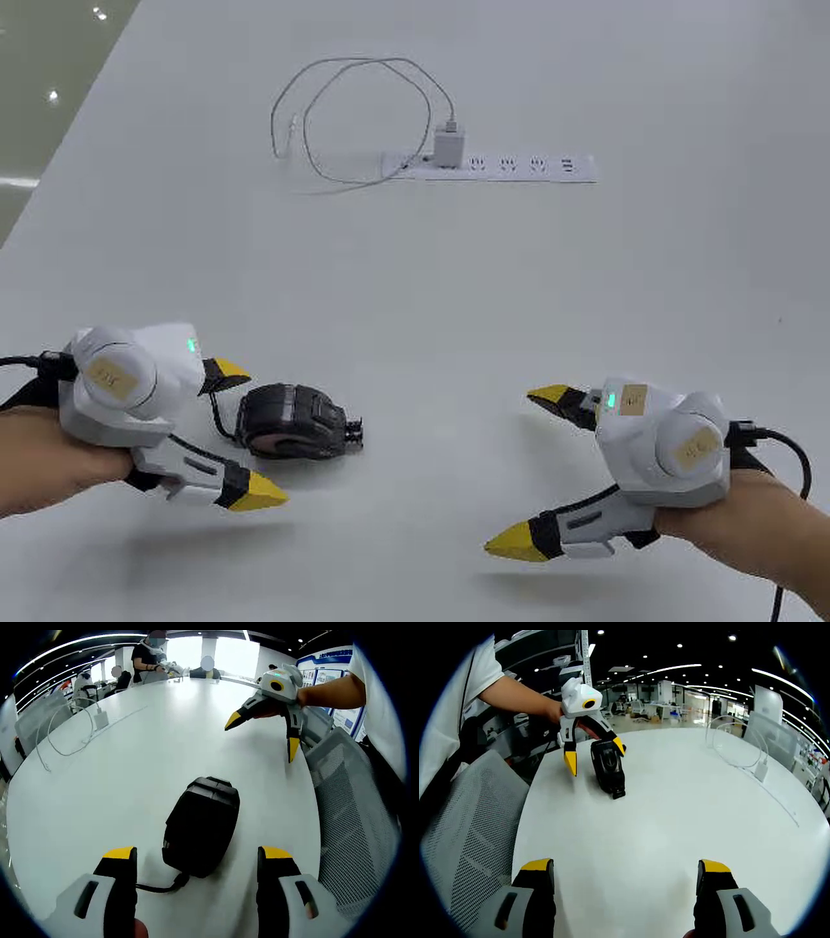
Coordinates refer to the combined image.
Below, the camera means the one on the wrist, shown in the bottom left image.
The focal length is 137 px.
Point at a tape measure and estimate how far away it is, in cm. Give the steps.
Pixel: (201, 824)
Opposite edges: (170, 814), (232, 836)
Size in the image = √((232 - 170)² + (836 - 814)²) = 66 px
Actual size ≈ 4.3 cm
Depth = focal length · actual size / size in the image = 137 · 4.3 / 66 = 8.9 cm
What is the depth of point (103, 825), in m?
0.146
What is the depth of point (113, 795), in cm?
17.9
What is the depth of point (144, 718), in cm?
36.3
